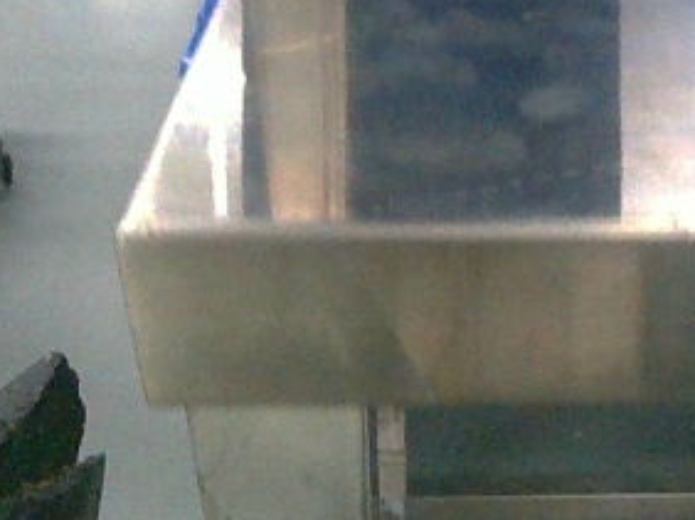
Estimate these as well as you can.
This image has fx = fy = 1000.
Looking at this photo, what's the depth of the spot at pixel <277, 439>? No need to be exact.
23 cm

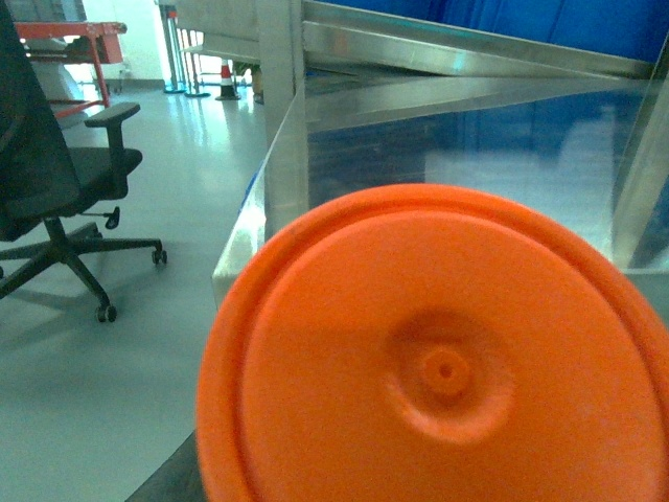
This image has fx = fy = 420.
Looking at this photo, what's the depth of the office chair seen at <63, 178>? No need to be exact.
119 cm

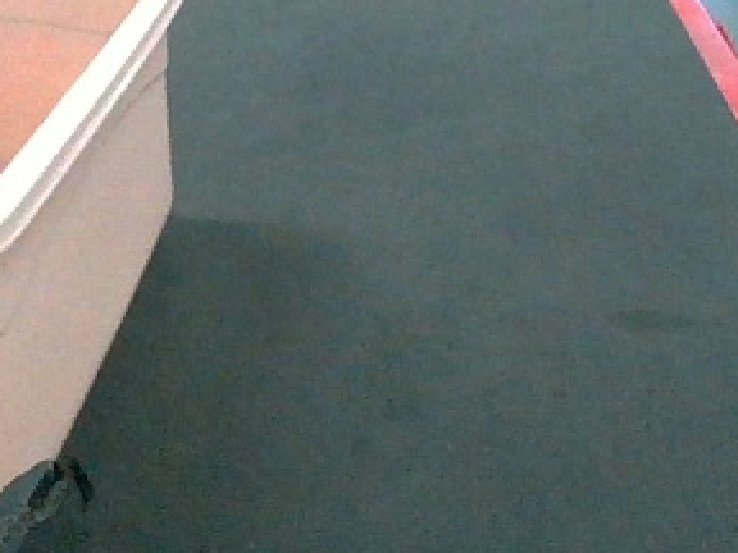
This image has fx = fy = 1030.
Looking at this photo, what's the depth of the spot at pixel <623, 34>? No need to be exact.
87 cm

